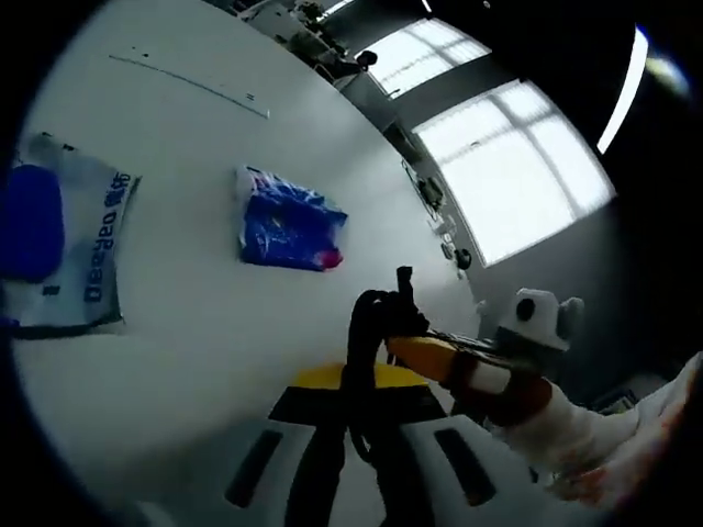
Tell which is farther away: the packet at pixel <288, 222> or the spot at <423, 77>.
spot at <423, 77>

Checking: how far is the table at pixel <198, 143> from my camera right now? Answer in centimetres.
16.8

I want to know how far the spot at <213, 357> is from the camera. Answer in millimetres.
122

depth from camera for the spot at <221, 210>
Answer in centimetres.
17.3

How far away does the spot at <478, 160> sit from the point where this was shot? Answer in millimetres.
2026

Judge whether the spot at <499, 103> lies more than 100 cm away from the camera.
yep

